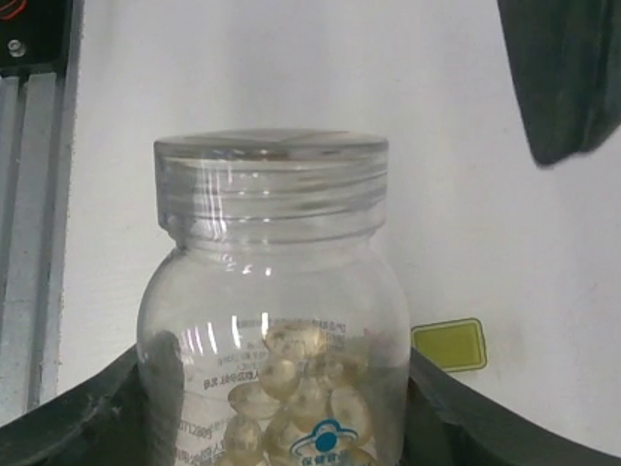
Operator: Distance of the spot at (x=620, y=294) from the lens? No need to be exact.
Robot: about 36 cm
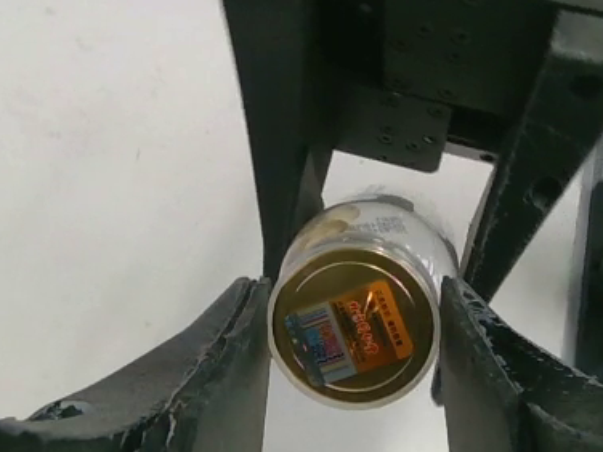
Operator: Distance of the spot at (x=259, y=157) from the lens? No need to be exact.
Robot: about 18 cm
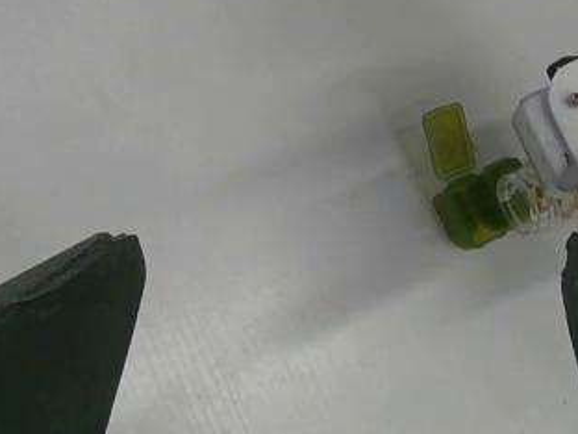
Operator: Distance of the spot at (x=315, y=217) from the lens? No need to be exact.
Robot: about 40 cm
